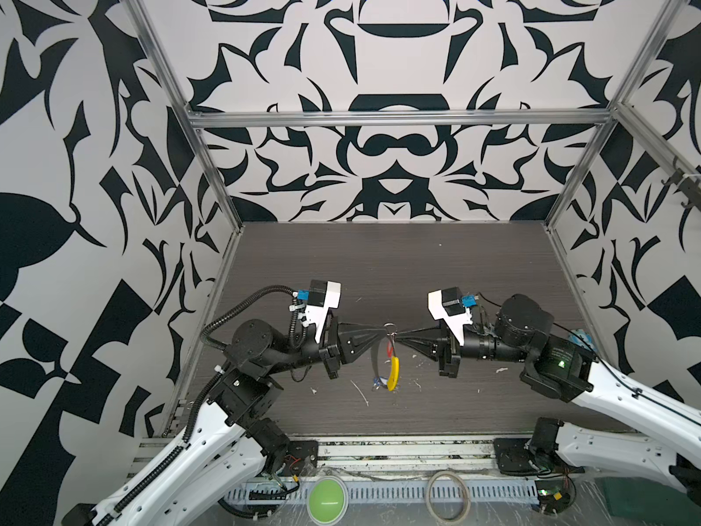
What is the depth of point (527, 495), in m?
0.71
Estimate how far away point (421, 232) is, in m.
1.23
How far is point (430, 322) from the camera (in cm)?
53.2
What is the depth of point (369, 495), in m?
0.71
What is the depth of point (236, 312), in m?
0.41
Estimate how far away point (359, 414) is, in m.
0.82
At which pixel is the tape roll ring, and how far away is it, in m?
(468, 499), 0.688 m
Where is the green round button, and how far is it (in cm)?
(327, 500), 68.9 cm
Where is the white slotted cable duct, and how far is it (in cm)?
(475, 489), 72.1 cm
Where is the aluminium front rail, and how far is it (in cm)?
(367, 456), 76.2 cm
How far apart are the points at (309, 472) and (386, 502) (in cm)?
17.6
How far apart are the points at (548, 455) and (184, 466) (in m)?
0.64
